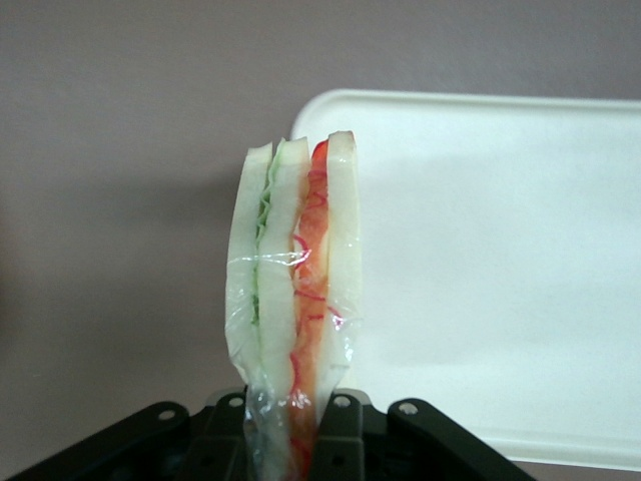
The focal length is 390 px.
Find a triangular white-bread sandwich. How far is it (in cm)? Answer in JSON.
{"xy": [292, 303], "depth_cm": 11.8}
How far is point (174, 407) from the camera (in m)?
0.113
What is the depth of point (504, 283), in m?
0.281
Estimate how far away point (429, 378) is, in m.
0.303
